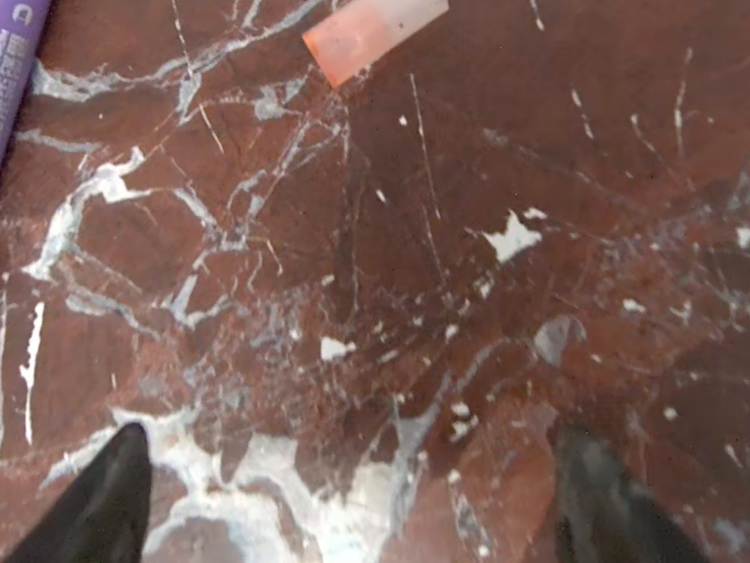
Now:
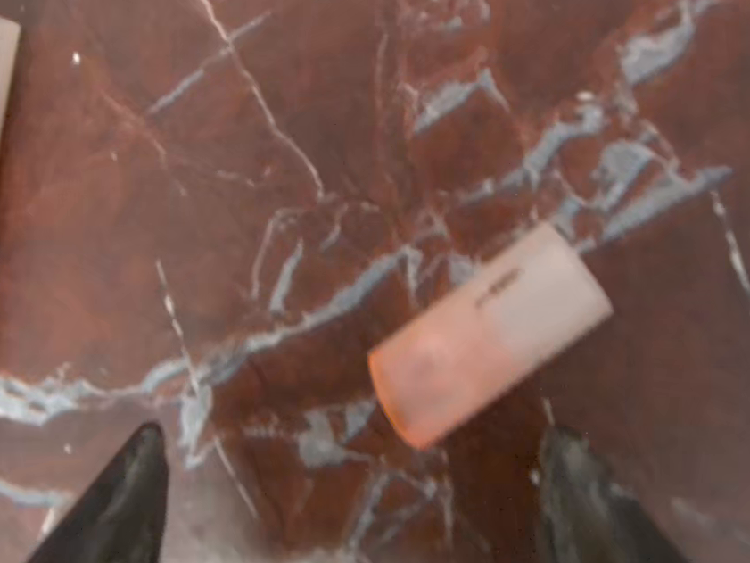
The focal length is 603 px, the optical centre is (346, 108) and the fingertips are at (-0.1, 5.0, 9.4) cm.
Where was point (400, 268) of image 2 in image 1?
out of view
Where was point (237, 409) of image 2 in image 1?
[216, 87]
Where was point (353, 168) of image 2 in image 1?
out of view
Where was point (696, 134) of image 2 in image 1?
out of view
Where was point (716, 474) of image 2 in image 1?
[510, 113]
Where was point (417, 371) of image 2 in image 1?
[335, 40]
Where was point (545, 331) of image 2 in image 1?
[406, 9]
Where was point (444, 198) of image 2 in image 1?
out of view
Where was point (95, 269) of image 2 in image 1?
[130, 5]
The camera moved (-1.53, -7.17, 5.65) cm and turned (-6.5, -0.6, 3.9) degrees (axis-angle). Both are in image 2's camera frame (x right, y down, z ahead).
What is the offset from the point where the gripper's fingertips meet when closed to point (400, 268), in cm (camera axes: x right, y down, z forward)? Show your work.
In image 1: out of view, so can't triangulate
Estimated depth ~ 10.4 cm
Right of the camera ~ 0.9 cm
Down from the camera ~ 2.6 cm
From the fingertips = (right, down, depth) - fingertips = (0.9, 2.6, 10.4) - (-0.1, 5.0, 9.4) = (1.0, -2.4, 1.0) cm
If I closed now, would that point be between the fingertips? no
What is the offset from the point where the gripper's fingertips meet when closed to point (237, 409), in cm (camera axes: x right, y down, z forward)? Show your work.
In image 1: (216, 87)
Lens distortion: small
Corrected for the turn = (216, 87) rotated by (6.5, 0.6, -3.9) degrees = (218, 27)
Parallax in y = 27 - 409 = -382 px
Pixels from centre = 27 - 108 = -81 px
Depth = (focal length * move down - pixels from centre * move ahead) / parallax = (603 * (-7.17) - (-81) * 5.65) / (-382) = (-4323.51 - (-457.65)) / (-382) = -3865.86 / (-382) = 10.1 cm
Right of the camera ~ -1.8 cm
Down from the camera ~ 4.7 cm
From the fingertips = (right, down, depth) - fingertips = (-1.8, 4.7, 10.1) - (-0.1, 5.0, 9.4) = (-1.7, -0.3, 0.7) cm
If I closed now, would that point be between the fingertips? maybe
